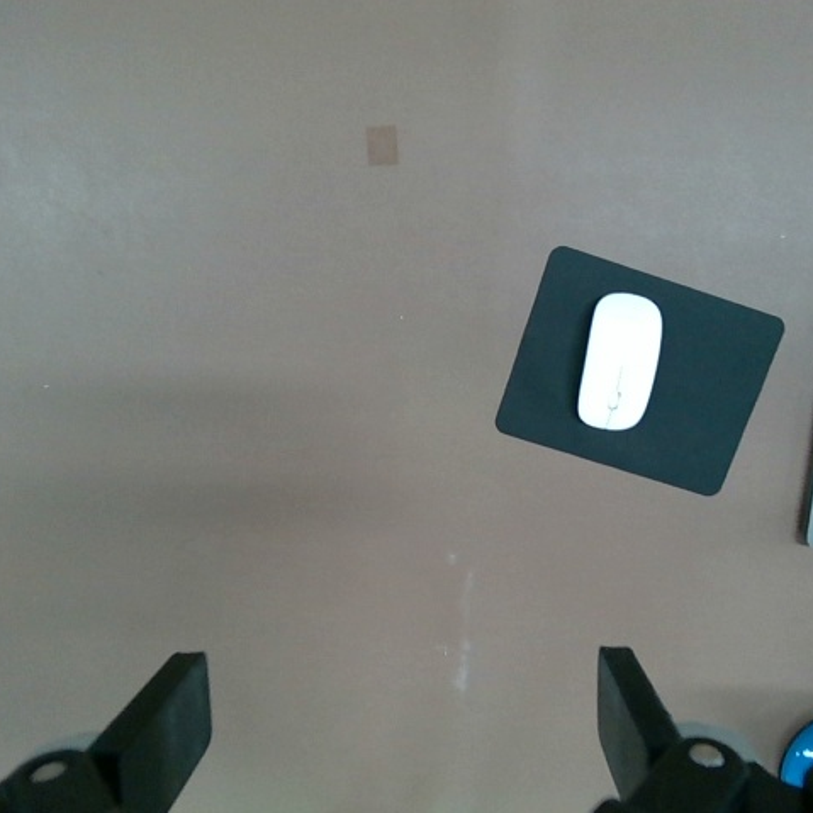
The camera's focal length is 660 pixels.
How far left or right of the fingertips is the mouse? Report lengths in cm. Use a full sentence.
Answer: Lining my fingers up with the mouse takes a sideways move of 15.1 centimeters to the right.
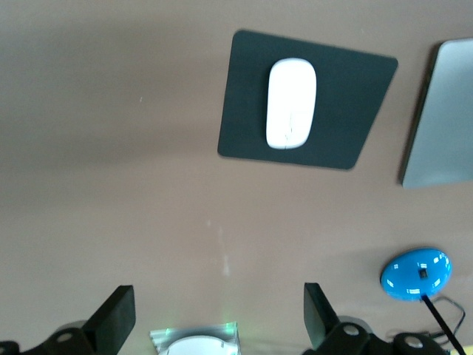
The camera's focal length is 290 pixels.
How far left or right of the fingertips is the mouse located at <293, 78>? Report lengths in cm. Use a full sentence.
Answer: Lining my fingers up with the mouse located at <293, 78> takes a sideways move of 7.3 centimeters to the right.
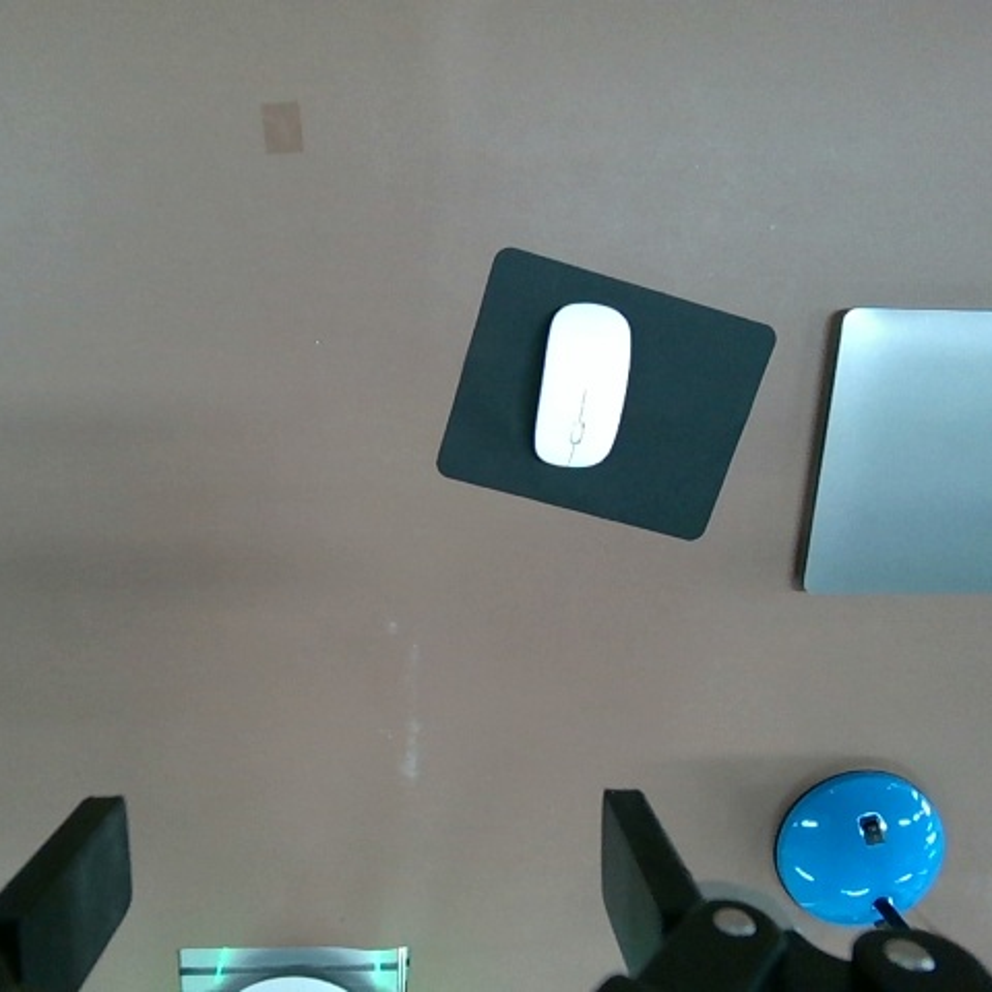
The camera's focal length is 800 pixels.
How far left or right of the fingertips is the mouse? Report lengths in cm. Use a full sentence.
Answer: Lining my fingers up with the mouse takes a sideways move of 12.1 centimeters to the right.
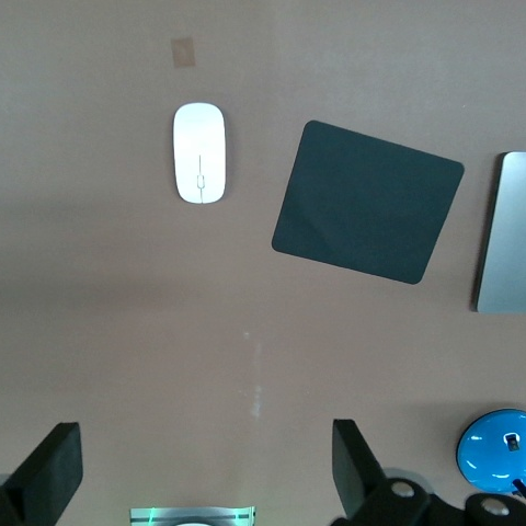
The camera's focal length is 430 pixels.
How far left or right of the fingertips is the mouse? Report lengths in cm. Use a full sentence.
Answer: Lining my fingers up with the mouse takes a sideways move of 3.1 centimeters to the left.
